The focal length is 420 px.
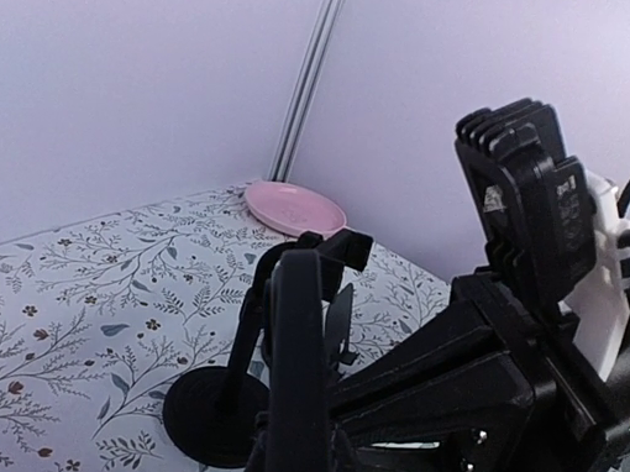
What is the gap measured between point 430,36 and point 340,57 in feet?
0.64

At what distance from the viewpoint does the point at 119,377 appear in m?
0.36

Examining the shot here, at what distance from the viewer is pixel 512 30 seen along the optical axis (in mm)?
631

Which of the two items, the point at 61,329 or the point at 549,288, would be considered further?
the point at 61,329

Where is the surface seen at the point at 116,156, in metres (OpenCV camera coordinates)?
(-0.290, -0.117, 0.563)

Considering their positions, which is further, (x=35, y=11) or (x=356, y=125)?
(x=356, y=125)

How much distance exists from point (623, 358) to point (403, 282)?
59.7 cm

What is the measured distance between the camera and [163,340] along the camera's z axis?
423 mm

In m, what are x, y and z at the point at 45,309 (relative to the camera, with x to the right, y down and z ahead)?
(-0.296, 0.081, 0.392)

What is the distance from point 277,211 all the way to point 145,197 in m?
0.25

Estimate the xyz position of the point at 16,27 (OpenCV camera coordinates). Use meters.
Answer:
(-0.327, -0.231, 0.344)

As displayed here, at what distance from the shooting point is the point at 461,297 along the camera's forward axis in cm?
16.2

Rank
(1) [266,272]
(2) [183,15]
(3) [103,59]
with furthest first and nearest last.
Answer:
(2) [183,15], (3) [103,59], (1) [266,272]

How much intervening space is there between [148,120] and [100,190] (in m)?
0.13

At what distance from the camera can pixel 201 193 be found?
0.77 metres

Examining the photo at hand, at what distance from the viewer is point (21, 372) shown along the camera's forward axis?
12.33 inches

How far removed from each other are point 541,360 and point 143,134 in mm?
605

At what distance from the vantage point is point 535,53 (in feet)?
2.04

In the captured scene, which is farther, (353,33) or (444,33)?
(353,33)

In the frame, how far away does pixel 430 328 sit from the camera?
0.15 metres

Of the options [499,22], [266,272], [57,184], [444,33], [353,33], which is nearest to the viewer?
[266,272]

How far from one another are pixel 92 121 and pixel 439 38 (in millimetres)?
609

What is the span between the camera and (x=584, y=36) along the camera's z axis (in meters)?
0.57
